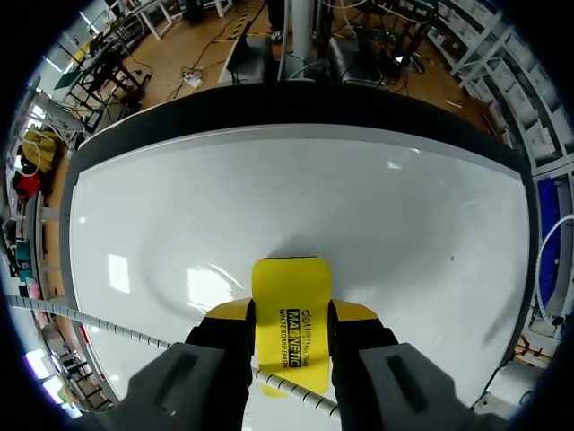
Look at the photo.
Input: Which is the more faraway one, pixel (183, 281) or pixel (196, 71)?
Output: Pixel (196, 71).
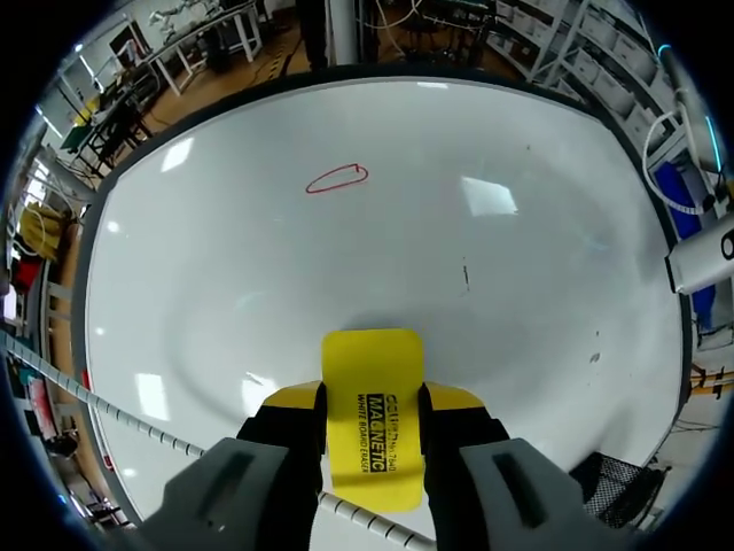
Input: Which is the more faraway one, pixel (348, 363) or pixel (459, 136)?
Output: Pixel (459, 136).
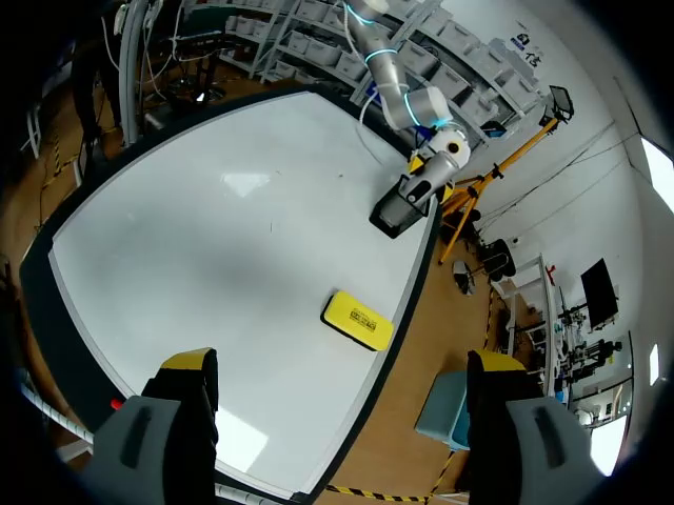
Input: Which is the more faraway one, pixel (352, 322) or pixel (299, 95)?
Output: Pixel (299, 95).
